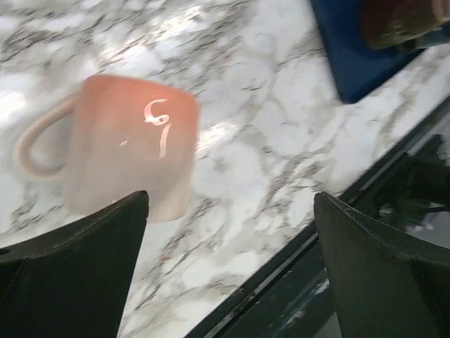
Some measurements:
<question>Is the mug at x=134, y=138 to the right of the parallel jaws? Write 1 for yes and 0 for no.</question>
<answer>0</answer>
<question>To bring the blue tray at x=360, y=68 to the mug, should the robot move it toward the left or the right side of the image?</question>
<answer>left</answer>
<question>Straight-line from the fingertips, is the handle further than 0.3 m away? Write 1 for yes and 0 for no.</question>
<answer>0</answer>
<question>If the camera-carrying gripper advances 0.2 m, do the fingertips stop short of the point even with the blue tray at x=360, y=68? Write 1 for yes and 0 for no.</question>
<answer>1</answer>
